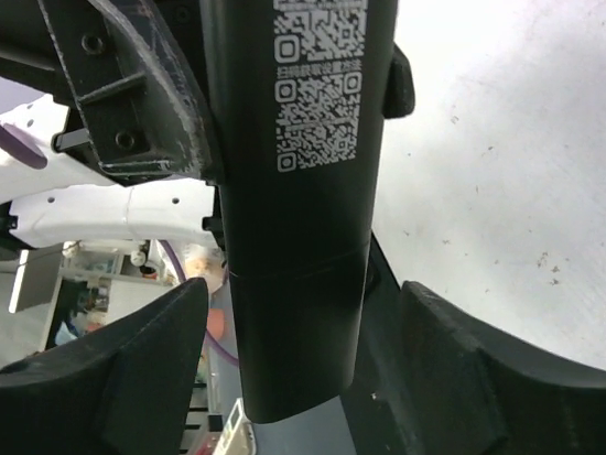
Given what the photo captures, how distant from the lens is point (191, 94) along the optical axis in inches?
3.47

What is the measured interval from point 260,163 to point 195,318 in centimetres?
6.2

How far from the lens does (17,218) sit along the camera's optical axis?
1.330ft

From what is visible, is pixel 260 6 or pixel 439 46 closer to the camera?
pixel 260 6

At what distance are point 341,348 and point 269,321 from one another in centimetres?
2.7

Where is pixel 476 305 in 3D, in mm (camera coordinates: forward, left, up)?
(310, -126, -57)

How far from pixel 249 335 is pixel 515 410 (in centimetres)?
6.9

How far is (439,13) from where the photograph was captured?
1.352 feet

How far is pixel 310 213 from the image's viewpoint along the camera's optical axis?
10.1cm

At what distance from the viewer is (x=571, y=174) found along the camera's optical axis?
0.859 ft

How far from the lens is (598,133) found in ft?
0.823

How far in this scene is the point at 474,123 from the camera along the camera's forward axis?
0.345 m

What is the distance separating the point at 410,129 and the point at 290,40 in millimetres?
364

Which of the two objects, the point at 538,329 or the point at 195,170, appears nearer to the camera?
the point at 195,170

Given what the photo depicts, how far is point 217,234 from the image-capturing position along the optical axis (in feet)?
1.366

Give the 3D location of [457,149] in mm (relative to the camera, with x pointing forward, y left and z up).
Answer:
(357, -128, 64)

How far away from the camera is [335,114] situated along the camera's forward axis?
0.297 ft

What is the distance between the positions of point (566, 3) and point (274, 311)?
0.306 meters

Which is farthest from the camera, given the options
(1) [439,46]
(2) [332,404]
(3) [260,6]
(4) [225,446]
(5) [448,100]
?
(4) [225,446]

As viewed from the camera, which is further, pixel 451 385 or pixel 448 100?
pixel 448 100

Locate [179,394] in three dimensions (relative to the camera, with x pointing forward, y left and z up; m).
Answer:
(0.112, 0.032, -0.044)

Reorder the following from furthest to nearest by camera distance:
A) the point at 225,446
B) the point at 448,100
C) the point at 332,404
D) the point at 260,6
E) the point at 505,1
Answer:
the point at 225,446
the point at 332,404
the point at 448,100
the point at 505,1
the point at 260,6

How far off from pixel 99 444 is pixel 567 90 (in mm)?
313
